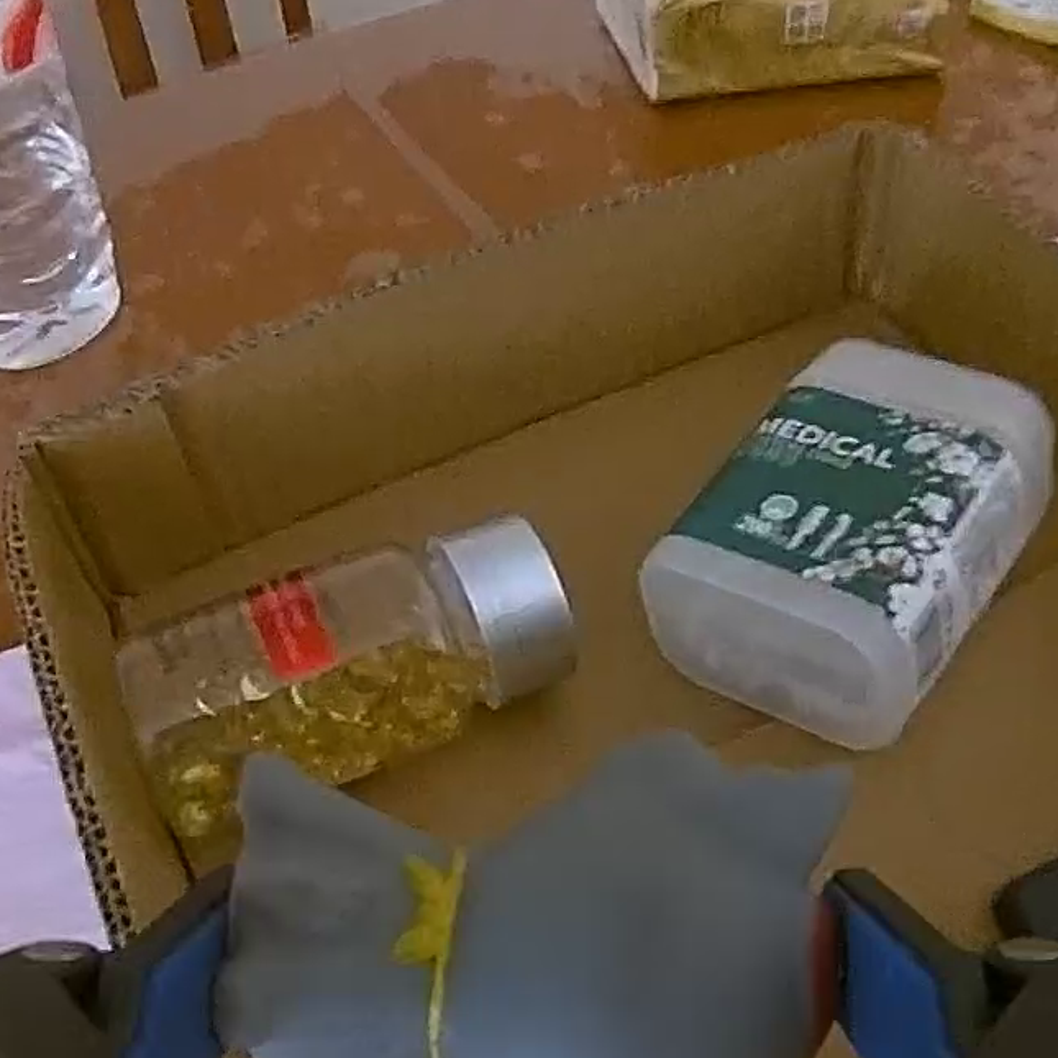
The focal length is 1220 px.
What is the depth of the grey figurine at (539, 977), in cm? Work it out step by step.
True size ≈ 6.4 cm
Endpoints: (223, 971), (825, 984)
Size in pixels = √((825 - 223)² + (984 - 971)²) = 602 px
Depth = focal length × true size / size in pixels = 1220 × 6.4 / 602 = 13.0 cm
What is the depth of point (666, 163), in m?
0.441
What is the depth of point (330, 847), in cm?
13.2
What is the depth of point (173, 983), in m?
0.110
